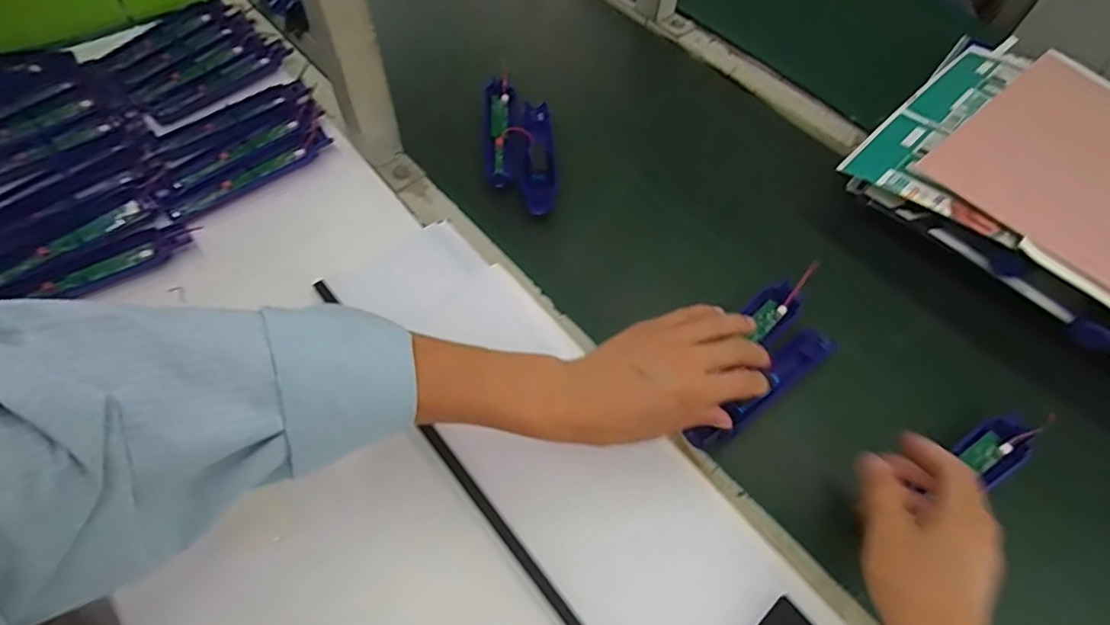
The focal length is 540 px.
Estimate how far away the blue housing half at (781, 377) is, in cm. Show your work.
Edge pixels: (694, 446), (822, 335)
True span ≈ 14.6 cm
Span in pixels = √((822 − 694)² + (446 − 335)²) = 169 px
Depth = focal length × true span / span in pixels = 540 × 14.6 / 169 = 46.7 cm
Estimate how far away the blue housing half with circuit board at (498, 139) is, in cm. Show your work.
Edge pixels: (501, 76), (499, 189)
True span ≈ 12.8 cm
Span in pixels = √((501 − 499)² + (189 − 76)²) = 113 px
Depth = focal length × true span / span in pixels = 540 × 12.8 / 113 = 61.2 cm
